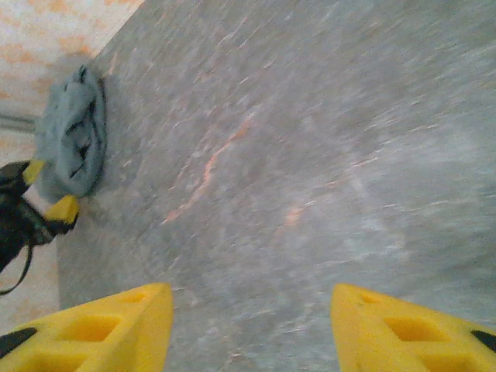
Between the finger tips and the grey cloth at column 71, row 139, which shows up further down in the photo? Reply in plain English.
In the photo, the finger tips appear further down.
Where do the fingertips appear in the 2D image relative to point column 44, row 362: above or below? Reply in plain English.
The fingertips appear above point column 44, row 362 in the 2D image.
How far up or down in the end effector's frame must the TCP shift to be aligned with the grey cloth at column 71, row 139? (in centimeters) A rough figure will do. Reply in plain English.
The up/down offset of the grey cloth at column 71, row 139 from the tool axis, in the gripper's own frame, is 6 cm down.
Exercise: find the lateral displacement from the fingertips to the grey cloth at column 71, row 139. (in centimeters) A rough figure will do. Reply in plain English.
Roughly 26 cm to the left for the grey cloth.
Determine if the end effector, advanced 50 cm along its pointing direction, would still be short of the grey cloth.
No
